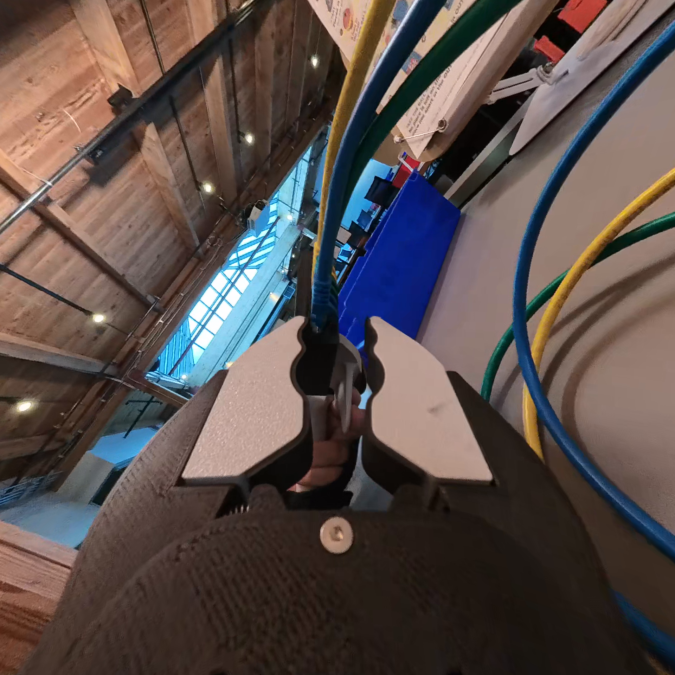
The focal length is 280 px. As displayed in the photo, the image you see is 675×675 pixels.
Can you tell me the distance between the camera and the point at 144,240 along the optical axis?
162.26 inches

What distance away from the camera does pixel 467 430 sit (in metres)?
0.074

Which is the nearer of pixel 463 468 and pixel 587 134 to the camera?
pixel 463 468

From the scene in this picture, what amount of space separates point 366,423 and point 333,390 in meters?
0.183

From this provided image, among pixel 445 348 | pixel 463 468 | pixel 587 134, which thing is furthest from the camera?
pixel 445 348

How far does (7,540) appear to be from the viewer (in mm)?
608

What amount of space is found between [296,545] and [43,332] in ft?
15.575

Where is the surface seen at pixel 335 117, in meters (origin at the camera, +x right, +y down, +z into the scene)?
(-0.001, -0.072, 0.093)

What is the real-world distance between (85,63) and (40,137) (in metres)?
0.721

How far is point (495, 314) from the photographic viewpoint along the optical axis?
23.2 centimetres

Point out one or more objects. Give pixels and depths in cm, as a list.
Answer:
- switch (317, 361): 15.7 cm
- blue bin (394, 263): 37.6 cm

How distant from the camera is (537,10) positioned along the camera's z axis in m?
0.232

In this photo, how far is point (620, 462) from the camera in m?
0.107

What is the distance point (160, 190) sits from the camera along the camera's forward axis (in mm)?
3874

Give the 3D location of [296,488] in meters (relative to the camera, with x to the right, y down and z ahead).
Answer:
(-0.033, 0.124, 0.232)

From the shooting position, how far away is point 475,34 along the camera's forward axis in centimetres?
7.0

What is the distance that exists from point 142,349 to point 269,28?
16.677 ft

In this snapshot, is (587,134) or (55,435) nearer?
(587,134)
